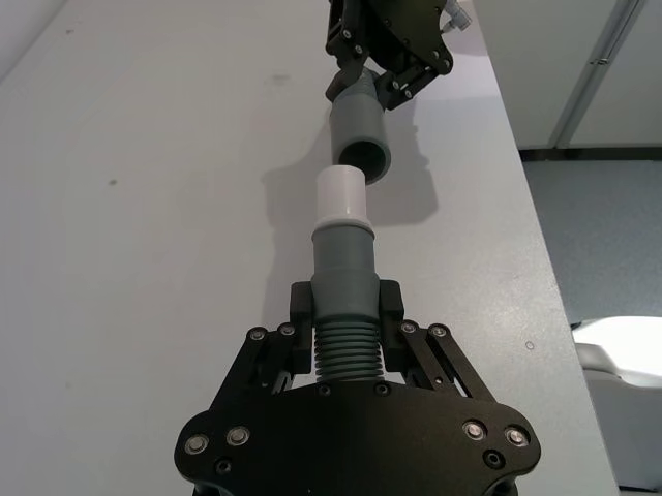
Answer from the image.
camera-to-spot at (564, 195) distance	1.516 meters
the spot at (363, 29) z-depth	0.230 meters
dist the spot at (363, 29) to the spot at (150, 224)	0.194 meters
